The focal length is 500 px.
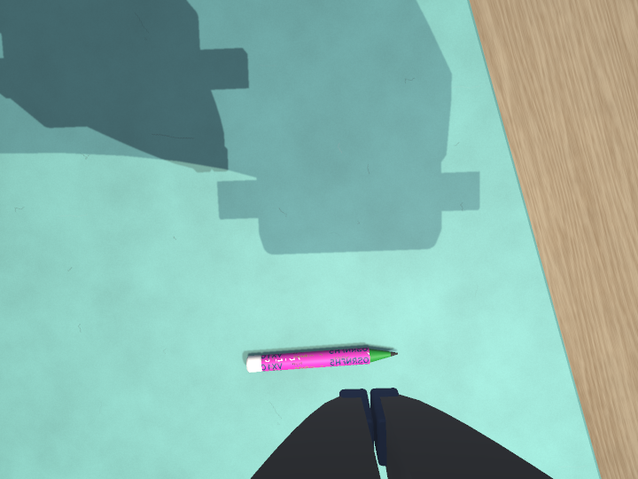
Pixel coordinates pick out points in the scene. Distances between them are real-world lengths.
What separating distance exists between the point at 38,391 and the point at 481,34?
3.946ft

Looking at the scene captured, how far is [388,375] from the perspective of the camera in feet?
1.08

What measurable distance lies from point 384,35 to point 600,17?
1167 millimetres

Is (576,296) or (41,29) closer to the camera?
(41,29)

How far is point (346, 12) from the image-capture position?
0.30 m

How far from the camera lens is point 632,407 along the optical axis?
1.31 m

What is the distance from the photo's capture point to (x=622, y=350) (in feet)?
4.23

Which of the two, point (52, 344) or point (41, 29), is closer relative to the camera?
point (41, 29)

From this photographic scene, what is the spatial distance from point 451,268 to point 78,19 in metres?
0.28

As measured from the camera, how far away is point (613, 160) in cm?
123.6

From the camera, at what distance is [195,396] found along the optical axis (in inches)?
13.08

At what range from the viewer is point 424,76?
308 millimetres

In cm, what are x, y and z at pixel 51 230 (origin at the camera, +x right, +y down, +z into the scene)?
(-17.1, -0.6, 32.1)

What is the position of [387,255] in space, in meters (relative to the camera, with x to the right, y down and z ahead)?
(0.044, 0.010, 0.320)

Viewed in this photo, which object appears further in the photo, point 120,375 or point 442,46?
point 120,375

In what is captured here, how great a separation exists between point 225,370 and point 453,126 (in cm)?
21.3

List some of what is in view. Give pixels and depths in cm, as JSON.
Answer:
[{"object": "pen", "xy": [315, 359], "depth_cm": 31.8}]

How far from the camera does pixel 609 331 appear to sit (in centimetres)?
128.4
